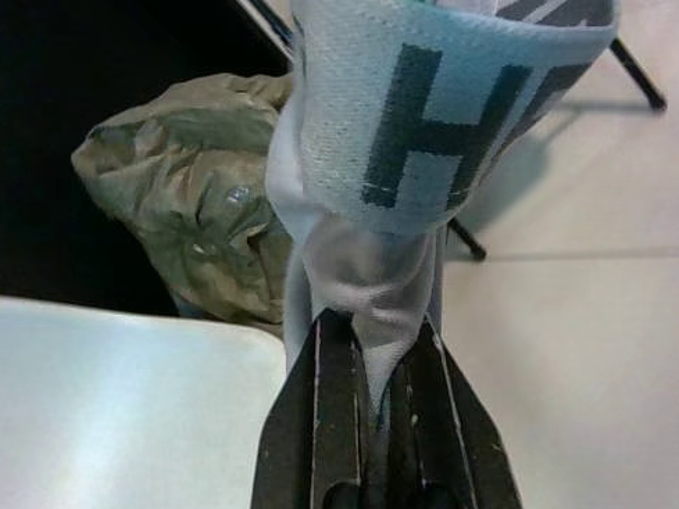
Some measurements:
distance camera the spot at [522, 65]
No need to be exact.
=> 6 centimeters
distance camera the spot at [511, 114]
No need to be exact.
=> 7 centimeters
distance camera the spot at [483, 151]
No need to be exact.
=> 7 centimeters
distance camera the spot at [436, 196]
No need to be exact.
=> 7 centimeters
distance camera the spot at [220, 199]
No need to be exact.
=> 85 centimeters
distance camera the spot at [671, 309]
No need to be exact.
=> 85 centimeters
